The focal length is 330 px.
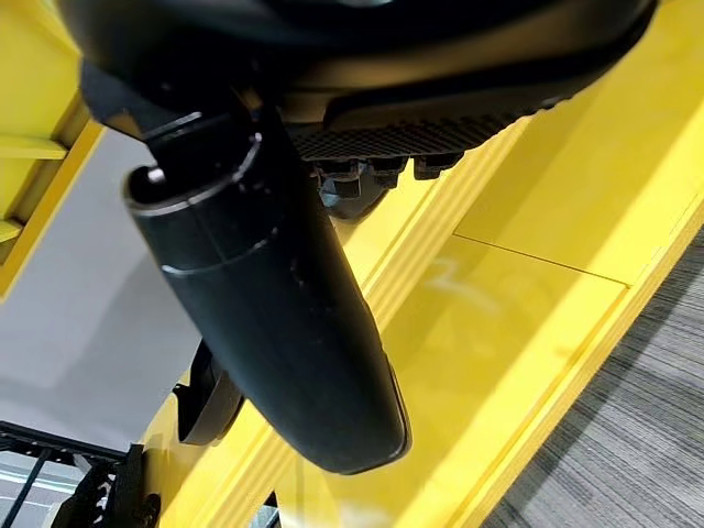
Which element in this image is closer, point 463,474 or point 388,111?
point 388,111

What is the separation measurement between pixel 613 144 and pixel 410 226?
423mm

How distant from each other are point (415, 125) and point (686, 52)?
2.312 ft

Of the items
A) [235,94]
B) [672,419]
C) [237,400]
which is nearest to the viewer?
[235,94]

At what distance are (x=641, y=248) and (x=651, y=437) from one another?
0.313 m

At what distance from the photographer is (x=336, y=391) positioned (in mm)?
65

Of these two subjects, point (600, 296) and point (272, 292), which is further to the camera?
point (600, 296)

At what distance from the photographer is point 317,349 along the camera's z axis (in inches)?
2.41

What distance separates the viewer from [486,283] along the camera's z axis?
0.542 metres

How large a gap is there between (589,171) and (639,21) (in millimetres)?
576

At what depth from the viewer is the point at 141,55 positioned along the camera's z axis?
0.043m

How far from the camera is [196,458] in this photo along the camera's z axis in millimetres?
425

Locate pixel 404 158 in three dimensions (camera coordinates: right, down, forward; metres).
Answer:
(0.016, -0.035, 0.101)

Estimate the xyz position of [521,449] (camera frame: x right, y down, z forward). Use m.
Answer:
(0.197, 0.203, 0.384)

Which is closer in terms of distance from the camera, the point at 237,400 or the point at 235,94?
the point at 235,94

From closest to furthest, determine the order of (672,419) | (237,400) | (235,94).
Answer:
(235,94) < (237,400) < (672,419)

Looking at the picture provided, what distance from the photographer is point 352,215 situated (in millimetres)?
368

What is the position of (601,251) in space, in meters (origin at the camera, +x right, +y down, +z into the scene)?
(0.327, -0.030, 0.435)

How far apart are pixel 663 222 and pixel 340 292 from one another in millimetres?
508

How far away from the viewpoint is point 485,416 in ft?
1.423

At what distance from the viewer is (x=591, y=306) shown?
406 millimetres

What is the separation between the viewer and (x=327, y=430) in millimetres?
69

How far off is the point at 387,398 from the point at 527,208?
57.9 centimetres
